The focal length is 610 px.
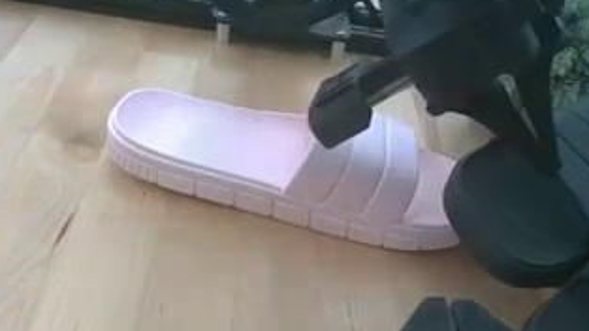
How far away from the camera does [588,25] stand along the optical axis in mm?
446

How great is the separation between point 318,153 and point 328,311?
0.312 ft

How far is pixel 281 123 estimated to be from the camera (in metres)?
0.45

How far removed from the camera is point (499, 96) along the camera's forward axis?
285 millimetres

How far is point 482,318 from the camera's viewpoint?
89 millimetres

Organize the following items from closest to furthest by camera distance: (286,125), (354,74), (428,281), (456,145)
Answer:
(354,74) < (428,281) < (286,125) < (456,145)

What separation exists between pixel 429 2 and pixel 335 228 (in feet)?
0.58

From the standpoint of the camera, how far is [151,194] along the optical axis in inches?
16.34

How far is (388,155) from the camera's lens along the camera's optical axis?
38.5 cm

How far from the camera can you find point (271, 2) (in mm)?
598

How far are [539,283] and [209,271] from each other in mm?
187

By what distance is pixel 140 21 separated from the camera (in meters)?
0.61

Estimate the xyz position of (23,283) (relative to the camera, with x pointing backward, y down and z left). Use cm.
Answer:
(-34.6, 6.3, 14.1)

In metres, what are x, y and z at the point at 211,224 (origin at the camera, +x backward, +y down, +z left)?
(-0.397, 0.038, 0.050)

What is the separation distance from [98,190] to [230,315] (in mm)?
131

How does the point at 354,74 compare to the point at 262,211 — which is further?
the point at 262,211

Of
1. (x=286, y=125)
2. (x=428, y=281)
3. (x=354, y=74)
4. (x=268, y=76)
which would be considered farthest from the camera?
(x=268, y=76)

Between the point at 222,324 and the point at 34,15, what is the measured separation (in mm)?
385

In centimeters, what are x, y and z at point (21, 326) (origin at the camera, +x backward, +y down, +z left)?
(-32.3, 8.1, 13.4)

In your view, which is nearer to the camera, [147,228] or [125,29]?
[147,228]

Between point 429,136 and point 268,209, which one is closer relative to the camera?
point 268,209

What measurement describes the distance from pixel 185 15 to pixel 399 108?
224 mm

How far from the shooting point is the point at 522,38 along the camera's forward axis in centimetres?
23.9
